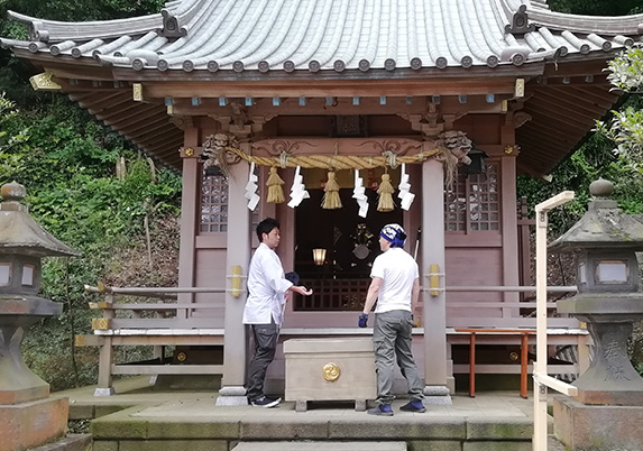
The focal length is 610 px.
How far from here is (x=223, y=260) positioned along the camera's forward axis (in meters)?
8.88

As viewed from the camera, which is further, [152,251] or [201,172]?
[152,251]

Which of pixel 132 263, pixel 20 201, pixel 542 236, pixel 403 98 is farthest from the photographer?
pixel 132 263

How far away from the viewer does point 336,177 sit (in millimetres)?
7745

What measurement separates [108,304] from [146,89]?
111 inches

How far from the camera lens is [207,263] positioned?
8.94 metres

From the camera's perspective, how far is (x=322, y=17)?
9.40 meters

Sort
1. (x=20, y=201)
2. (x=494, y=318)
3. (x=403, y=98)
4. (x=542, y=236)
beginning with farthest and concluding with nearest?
(x=494, y=318)
(x=403, y=98)
(x=20, y=201)
(x=542, y=236)

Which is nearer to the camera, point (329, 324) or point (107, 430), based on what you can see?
point (107, 430)

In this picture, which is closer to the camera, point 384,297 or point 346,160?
point 384,297

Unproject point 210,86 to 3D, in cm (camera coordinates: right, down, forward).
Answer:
(-116, -146, 654)

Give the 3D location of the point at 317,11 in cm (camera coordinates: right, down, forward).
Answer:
(-6, -341, 973)

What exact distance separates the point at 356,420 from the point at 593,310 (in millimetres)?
2381

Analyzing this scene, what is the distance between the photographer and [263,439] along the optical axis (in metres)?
5.76

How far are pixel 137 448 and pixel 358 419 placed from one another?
2.13m

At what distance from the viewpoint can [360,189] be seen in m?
7.10

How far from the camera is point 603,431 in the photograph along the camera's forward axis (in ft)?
14.1

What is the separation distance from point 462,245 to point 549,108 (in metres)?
2.24

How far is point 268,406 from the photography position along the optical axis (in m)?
6.50

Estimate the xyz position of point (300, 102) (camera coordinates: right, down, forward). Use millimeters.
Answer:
(-226, -1344, 6693)

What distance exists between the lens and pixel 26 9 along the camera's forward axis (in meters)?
17.2

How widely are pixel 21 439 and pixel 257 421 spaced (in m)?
1.99

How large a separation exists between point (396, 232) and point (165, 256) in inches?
446
